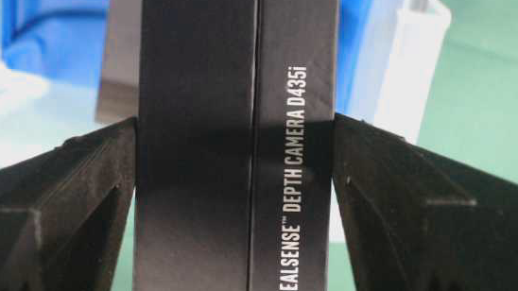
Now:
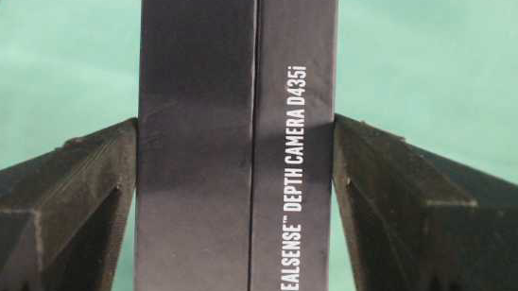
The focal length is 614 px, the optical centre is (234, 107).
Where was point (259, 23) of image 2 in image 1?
moved
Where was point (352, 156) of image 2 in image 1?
on the gripper
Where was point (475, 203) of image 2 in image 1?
on the gripper
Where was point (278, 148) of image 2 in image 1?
moved
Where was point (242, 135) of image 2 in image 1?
moved
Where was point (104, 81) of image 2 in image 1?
hidden
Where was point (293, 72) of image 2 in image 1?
moved
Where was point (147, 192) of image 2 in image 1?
moved
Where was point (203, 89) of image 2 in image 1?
moved
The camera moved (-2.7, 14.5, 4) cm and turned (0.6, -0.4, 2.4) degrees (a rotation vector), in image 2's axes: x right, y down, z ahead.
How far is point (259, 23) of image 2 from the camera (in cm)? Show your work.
Same point in image 1: it moved, so can't triangulate
Estimated depth ≈ 13.8 cm
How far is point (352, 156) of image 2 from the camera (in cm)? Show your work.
Same point in image 1: it moves with the camera, so can't triangulate
Estimated depth ≈ 13.2 cm
